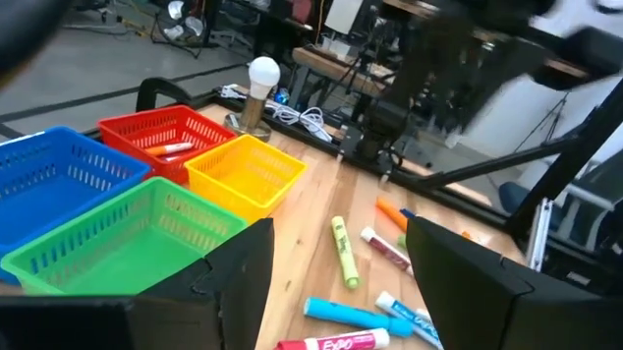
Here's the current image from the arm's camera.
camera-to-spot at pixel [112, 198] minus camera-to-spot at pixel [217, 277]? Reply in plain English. 22.8 cm behind.
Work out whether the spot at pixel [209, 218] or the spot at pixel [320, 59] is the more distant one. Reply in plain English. The farther one is the spot at pixel [320, 59].
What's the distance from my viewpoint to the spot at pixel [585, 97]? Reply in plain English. The camera is 345.3 cm from the spot at pixel [585, 97].
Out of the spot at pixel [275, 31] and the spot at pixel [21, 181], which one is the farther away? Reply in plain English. The spot at pixel [275, 31] sits farther back.
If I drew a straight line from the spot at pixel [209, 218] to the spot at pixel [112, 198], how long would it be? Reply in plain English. 9.0 cm
